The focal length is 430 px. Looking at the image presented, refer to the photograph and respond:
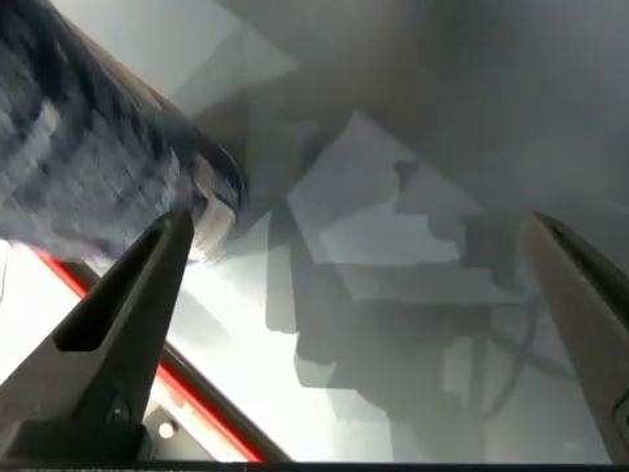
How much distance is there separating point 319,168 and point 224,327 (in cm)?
9.1

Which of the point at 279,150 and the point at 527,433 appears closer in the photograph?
the point at 527,433

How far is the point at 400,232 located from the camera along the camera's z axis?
206 millimetres

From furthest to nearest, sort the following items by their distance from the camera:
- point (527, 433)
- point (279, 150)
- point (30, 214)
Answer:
point (279, 150) > point (527, 433) > point (30, 214)

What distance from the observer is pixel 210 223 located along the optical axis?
0.18 m

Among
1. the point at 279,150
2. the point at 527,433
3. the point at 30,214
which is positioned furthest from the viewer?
the point at 279,150

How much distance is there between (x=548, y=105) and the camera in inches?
8.23

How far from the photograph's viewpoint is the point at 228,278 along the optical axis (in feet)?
0.70

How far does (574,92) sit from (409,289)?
0.415ft

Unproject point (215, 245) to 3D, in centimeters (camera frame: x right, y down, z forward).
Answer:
(-4.5, 0.5, 19.7)

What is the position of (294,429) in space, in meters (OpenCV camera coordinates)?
(-0.009, 0.090, 0.199)

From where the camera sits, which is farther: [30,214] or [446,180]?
[446,180]

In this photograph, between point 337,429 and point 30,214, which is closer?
point 30,214

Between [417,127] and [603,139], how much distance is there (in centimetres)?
9.1

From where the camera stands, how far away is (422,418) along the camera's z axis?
0.19 meters

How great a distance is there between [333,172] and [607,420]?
155 millimetres

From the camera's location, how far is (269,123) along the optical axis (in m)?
0.22

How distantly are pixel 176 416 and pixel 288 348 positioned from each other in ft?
0.23

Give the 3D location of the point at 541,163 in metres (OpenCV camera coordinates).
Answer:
(0.111, -0.036, 0.205)

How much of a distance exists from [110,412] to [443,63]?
0.21m

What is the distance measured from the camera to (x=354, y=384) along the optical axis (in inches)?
7.70

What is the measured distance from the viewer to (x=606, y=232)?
19.7 cm

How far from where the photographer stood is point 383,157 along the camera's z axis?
21.3cm
